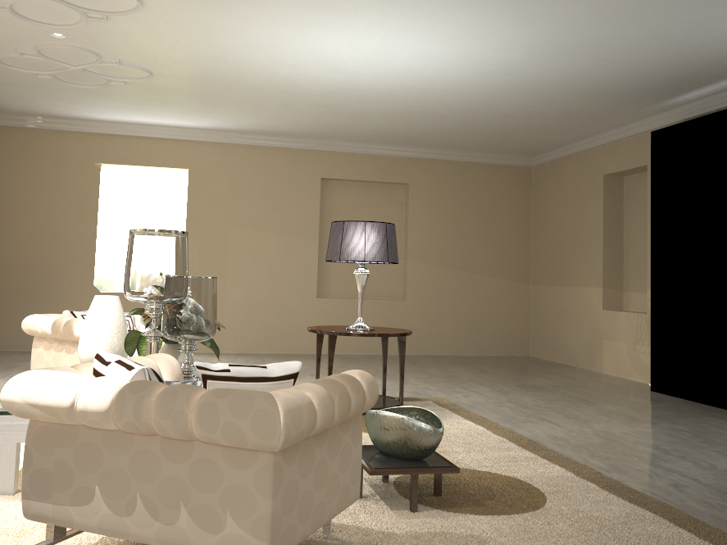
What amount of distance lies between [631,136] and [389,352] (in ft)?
11.2

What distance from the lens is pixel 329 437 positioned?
2.01 meters

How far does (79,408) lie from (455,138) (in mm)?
6341

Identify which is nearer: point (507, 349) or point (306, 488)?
point (306, 488)

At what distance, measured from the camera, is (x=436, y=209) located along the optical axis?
836 cm

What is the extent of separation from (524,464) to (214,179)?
5282 millimetres

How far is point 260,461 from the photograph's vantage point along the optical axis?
171 centimetres

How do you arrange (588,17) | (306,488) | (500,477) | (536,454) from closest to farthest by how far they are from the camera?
1. (306,488)
2. (500,477)
3. (536,454)
4. (588,17)

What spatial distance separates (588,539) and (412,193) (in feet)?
20.2

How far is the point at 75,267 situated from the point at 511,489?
575cm

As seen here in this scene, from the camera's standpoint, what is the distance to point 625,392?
19.3 feet

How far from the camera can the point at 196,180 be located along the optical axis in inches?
303

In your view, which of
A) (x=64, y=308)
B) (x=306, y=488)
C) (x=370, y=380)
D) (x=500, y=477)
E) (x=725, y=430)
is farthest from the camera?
(x=64, y=308)

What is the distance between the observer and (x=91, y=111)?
6932 mm

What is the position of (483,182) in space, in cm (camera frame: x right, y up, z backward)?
(142, 106, -851)

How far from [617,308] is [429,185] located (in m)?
2.47

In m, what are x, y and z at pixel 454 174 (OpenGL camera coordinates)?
(1.06, 1.15, -8.42)

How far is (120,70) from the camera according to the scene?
17.9 ft

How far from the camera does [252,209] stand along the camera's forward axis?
784 cm

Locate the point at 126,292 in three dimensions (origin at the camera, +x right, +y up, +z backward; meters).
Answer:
(-0.93, -0.08, -2.83)

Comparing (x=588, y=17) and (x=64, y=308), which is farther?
(x=64, y=308)

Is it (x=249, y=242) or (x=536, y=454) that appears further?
(x=249, y=242)

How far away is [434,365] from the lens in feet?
24.1
